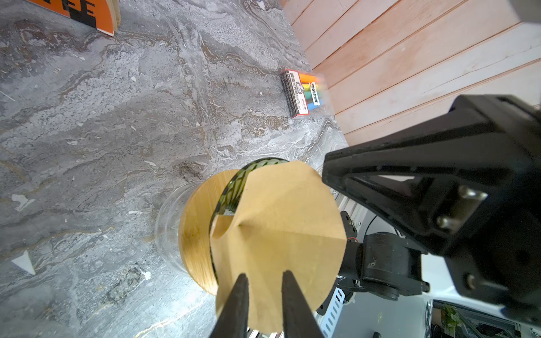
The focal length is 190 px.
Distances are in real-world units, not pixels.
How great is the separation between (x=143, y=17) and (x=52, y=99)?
14.8 centimetres

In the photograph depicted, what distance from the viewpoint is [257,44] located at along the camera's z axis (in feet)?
1.212

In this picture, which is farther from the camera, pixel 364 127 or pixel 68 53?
pixel 364 127

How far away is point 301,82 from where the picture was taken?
1.332 feet

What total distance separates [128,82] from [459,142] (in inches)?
11.98

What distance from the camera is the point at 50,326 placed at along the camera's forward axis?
0.531 feet

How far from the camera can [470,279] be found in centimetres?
9.2

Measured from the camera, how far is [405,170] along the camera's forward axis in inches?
3.95

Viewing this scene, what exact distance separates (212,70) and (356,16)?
0.359 m

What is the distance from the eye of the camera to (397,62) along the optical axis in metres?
0.425

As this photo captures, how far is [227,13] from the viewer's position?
0.337 metres

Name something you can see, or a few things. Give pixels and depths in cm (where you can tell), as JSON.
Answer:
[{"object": "filter", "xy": [277, 234]}, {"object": "green glass dripper", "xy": [231, 186]}, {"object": "marker box", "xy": [301, 93], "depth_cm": 40.0}]

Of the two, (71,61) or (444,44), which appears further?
(444,44)

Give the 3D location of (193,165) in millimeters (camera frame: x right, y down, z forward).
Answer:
(-97, -10, 257)

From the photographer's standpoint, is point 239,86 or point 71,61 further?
point 239,86

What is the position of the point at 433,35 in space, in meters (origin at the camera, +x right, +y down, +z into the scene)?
(0.331, -0.255, 0.373)

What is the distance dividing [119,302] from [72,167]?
0.441ft

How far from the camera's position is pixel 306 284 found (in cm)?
11.6
